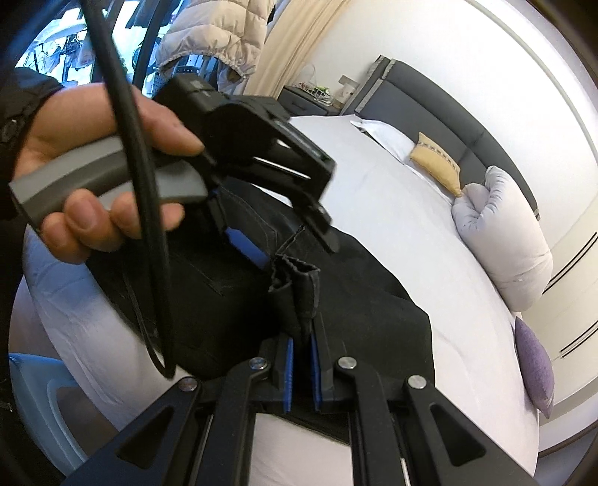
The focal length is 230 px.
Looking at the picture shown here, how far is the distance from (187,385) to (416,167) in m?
1.52

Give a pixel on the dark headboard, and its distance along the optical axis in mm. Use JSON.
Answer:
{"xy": [449, 112], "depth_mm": 1246}

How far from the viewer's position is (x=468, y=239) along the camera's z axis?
31.76 inches

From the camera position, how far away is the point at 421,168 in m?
1.22

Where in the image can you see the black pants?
[355, 299]

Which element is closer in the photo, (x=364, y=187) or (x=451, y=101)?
(x=364, y=187)

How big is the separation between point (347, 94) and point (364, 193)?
1.62 meters

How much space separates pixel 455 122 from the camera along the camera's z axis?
1.26 meters

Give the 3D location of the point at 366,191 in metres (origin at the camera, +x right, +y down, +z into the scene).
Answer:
(0.185, -0.172, 0.579)

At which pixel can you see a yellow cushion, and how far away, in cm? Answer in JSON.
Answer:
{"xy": [437, 163], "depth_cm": 115.9}

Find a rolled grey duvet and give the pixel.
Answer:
(505, 239)

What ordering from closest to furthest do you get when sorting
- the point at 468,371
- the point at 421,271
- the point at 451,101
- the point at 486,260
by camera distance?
the point at 468,371, the point at 421,271, the point at 486,260, the point at 451,101

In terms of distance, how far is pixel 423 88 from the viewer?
1.22m

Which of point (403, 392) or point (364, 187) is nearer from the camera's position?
point (403, 392)

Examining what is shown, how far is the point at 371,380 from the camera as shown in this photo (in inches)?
2.60

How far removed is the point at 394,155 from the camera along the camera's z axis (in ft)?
3.92

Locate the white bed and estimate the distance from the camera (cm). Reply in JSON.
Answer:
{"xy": [430, 232], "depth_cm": 64.3}

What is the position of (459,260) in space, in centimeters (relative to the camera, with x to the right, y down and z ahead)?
(55.2, 1.4, 64.0)

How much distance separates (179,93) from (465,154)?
2.05 meters

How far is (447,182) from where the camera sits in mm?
1194

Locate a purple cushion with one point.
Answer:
(535,366)

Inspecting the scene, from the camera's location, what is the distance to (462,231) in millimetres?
833

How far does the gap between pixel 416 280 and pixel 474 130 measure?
178.4 centimetres
